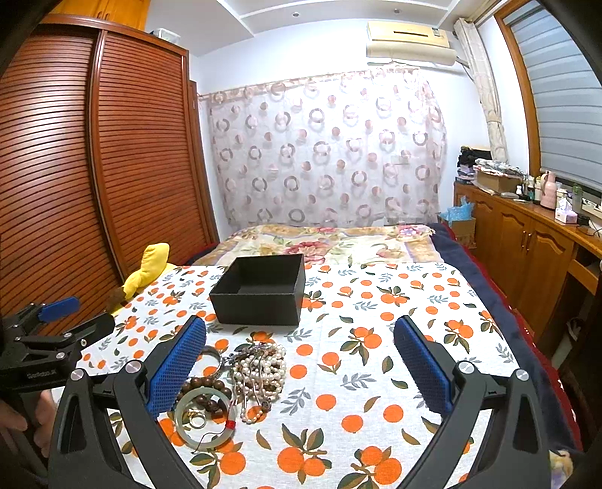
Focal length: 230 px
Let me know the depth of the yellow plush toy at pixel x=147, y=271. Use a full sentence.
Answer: From the lens, the yellow plush toy at pixel x=147, y=271 is about 62.2 centimetres away.
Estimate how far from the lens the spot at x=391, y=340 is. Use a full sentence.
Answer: Looking through the camera, the spot at x=391, y=340 is about 26.9 centimetres away.
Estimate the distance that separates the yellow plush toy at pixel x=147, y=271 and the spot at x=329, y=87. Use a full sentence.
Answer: The yellow plush toy at pixel x=147, y=271 and the spot at x=329, y=87 sit about 209.1 centimetres from each other.
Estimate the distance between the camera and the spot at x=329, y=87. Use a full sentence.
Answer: The image puts the spot at x=329, y=87 at a depth of 173.0 centimetres.
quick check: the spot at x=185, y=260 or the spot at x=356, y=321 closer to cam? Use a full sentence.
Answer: In the comparison between the spot at x=185, y=260 and the spot at x=356, y=321, the closer to the camera is the spot at x=356, y=321.
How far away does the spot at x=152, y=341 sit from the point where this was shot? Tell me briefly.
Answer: The depth of the spot at x=152, y=341 is 30.0 centimetres.
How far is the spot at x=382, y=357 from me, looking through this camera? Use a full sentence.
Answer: In this image, the depth of the spot at x=382, y=357 is roughly 24.6 centimetres.
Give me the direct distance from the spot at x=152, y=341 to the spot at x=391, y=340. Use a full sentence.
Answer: The direct distance between the spot at x=152, y=341 and the spot at x=391, y=340 works out to 35.8 centimetres.
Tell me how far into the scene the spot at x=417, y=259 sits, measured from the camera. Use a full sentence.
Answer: The z-distance from the camera to the spot at x=417, y=259 is 101.3 centimetres.
